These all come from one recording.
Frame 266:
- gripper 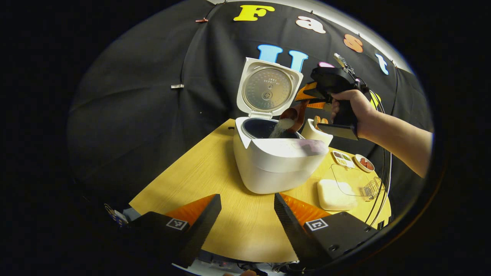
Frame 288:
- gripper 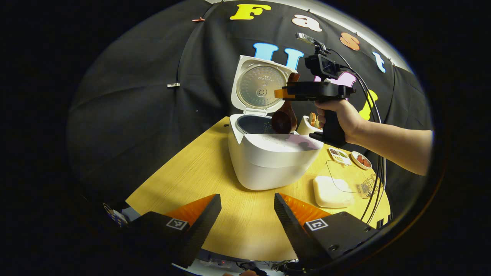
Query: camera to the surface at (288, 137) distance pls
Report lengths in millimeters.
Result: I'd say 278 millimeters.
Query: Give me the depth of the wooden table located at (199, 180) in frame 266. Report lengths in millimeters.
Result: Roughly 334 millimeters.
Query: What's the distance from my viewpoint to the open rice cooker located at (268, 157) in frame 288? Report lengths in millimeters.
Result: 246 millimeters from the camera.
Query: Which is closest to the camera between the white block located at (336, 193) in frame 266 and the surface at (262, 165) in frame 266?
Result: The surface at (262, 165) in frame 266, I think.
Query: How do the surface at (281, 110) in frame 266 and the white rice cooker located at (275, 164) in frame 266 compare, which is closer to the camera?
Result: Pretty sure it's the white rice cooker located at (275, 164) in frame 266.
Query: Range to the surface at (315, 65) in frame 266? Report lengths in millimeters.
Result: 556 millimeters or so.
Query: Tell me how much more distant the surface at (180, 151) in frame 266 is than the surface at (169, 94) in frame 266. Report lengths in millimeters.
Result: I'd say 264 millimeters.
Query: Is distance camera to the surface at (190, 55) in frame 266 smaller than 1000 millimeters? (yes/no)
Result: Yes
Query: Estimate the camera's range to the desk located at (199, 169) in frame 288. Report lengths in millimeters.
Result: 372 millimeters, roughly.
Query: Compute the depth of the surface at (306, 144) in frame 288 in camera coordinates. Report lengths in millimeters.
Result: Close to 270 millimeters.
